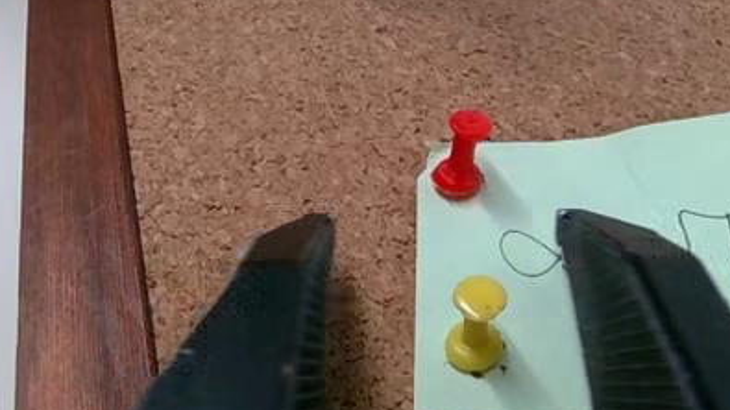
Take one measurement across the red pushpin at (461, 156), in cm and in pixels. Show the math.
True span ≈ 1.4 cm
Opposite edges: (454, 197), (470, 110)
Span in pixels = √((470 - 454)² + (197 - 110)²) = 88 px
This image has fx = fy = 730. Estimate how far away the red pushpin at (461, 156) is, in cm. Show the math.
Depth = focal length × true span / span in pixels = 730 × 1.4 / 88 = 11.6 cm
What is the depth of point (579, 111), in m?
0.133
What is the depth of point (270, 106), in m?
0.137
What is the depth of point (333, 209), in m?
0.118
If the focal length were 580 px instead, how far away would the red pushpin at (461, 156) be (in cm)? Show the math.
Depth = focal length × true span / span in pixels = 580 × 1.4 / 88 = 9.2 cm
